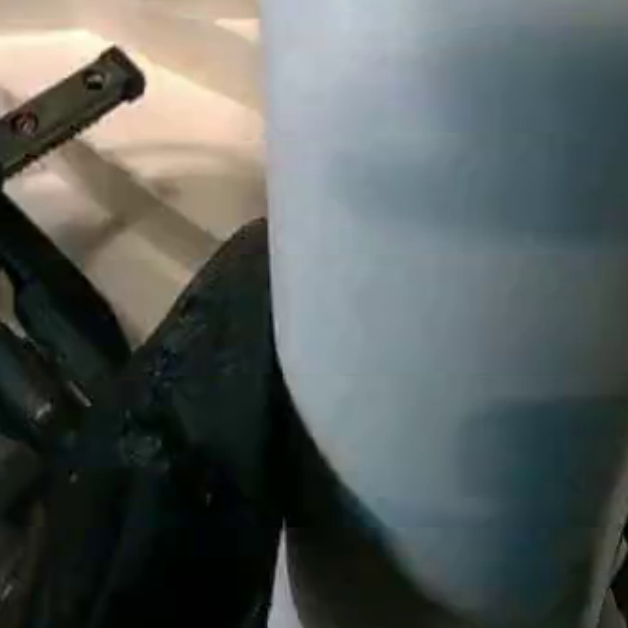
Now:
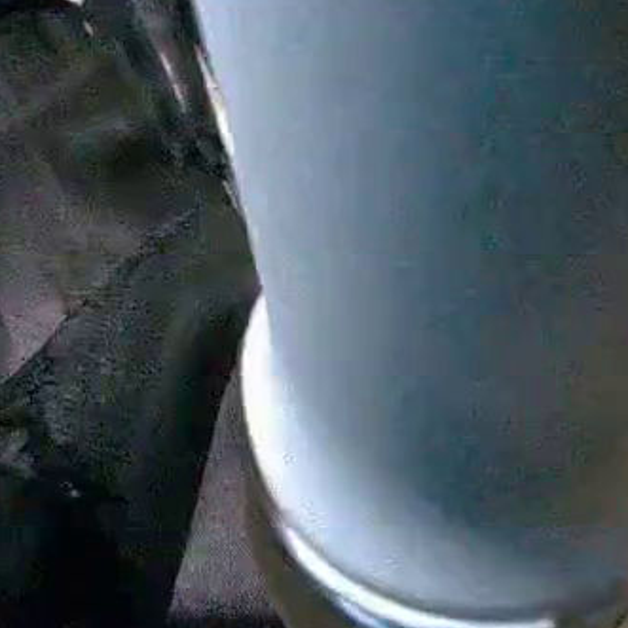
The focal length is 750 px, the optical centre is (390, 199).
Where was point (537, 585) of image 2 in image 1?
out of view
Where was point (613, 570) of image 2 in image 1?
out of view
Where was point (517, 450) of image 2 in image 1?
out of view
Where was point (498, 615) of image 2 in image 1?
out of view
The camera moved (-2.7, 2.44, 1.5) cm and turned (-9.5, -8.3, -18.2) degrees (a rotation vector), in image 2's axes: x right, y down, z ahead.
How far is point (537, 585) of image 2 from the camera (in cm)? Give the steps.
Same point in image 1: out of view, so can't triangulate
Depth by eye ≈ 7.1 cm
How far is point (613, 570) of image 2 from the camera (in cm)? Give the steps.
Same point in image 1: out of view, so can't triangulate
Depth by eye ≈ 7.2 cm
